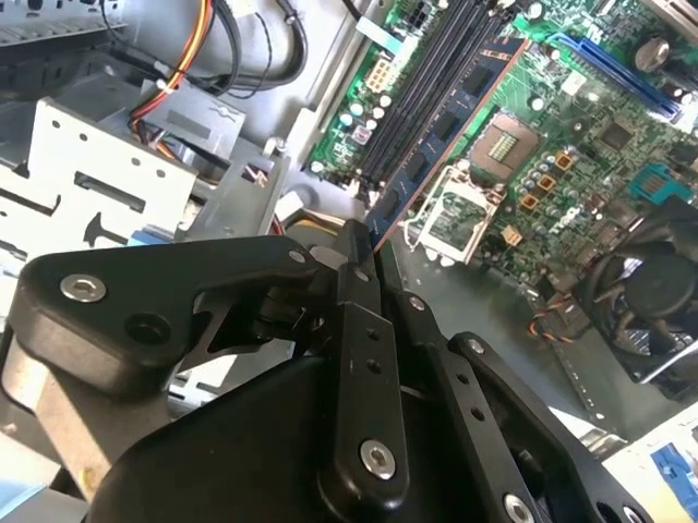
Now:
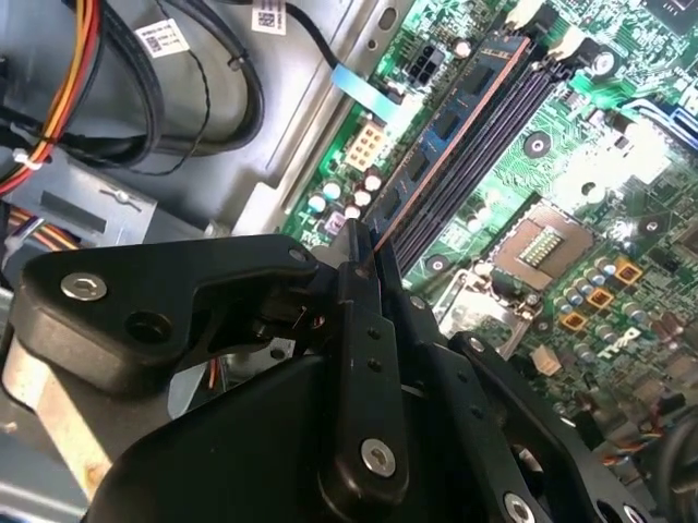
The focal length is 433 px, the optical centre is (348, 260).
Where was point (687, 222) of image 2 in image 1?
[601, 122]
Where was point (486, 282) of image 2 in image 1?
[466, 175]
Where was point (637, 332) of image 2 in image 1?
[575, 211]
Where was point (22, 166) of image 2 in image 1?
[161, 91]
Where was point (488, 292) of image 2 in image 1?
[467, 182]
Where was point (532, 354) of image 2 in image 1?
[502, 232]
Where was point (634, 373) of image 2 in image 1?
[576, 244]
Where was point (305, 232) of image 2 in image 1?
[336, 144]
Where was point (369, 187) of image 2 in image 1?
[383, 104]
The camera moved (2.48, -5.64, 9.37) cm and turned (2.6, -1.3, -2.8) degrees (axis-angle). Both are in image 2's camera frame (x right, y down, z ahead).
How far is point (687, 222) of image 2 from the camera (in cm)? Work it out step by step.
Match in image 1: (601, 122)
Lens distortion: small
With the camera's turn undone = (601, 122) rotated by (-2.6, 1.3, 2.8) degrees = (617, 154)
Shift in x = 617 − 687 = -70 px
Pixels from centre = 617 − 348 = 269 px
Depth = (focal length × move right − pixels from centre × move ahead) / shift = (433 × 2.48 − 269 × 9.37) / (-70) = (1073.84 − 2520.53) / (-70) = -1446.69 / (-70) = 20.7 cm
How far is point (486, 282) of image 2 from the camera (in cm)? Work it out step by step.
Match in image 1: (466, 175)
Lens distortion: small
With the camera's turn undone = (466, 175) rotated by (-2.6, 1.3, 2.8) degrees = (479, 201)
Shift in y = 201 − 282 = -81 px
Pixels from centre = 201 − 260 = -59 px
Depth = (focal length × move down − pixels from centre × move ahead) / shift = (433 × (-5.64) − (-59) × 9.37) / (-81) = (-2442.12 − (-552.83)) / (-81) = -1889.29 / (-81) = 23.3 cm
